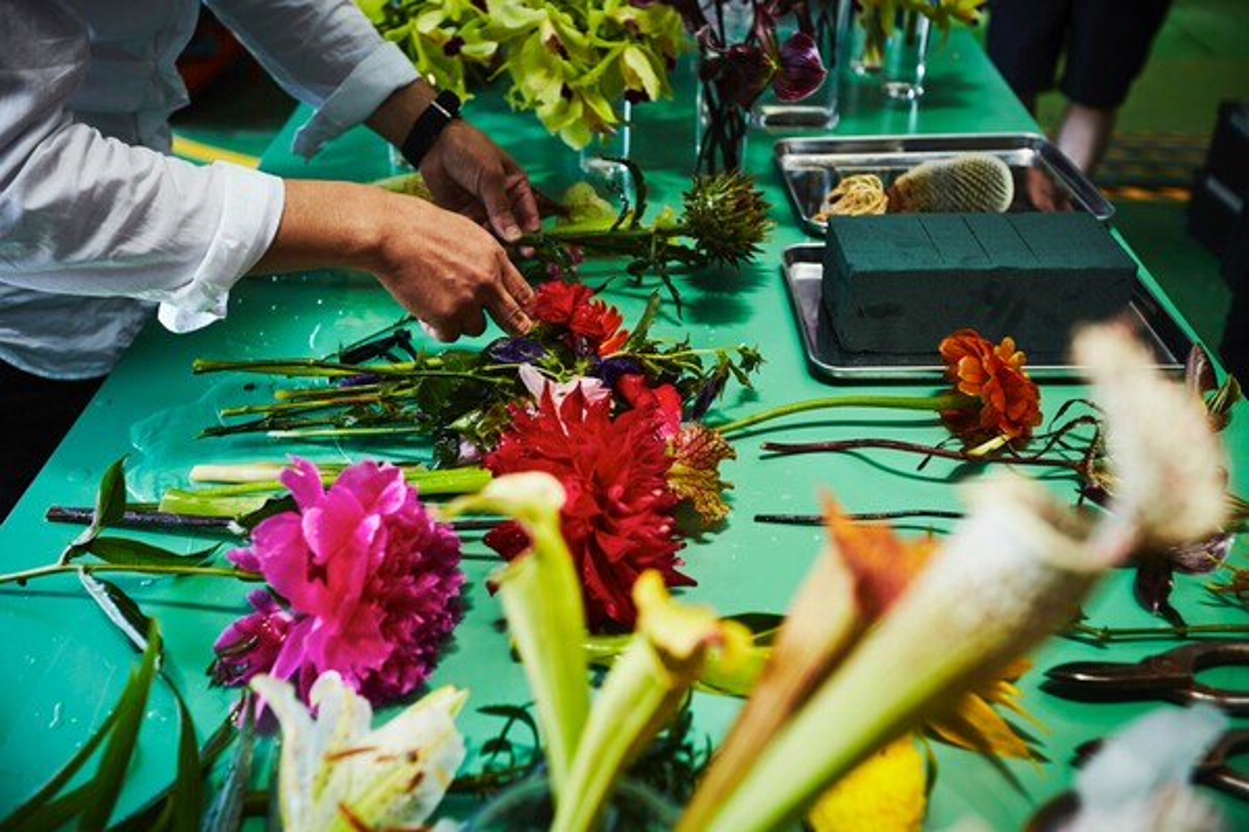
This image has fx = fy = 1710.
Depth-wise, the glass vase at column 719, row 132 exceeds the metal baking tray at column 929, row 365 by 27.3 cm.
The estimated depth of the spiky green seed pod at column 727, row 217 from the camera is 129.2 cm.
In camera coordinates, the surface at column 879, row 608 has a depth of 71.8 cm.
The camera depth at the surface at column 575, row 313 is 112.6 cm.
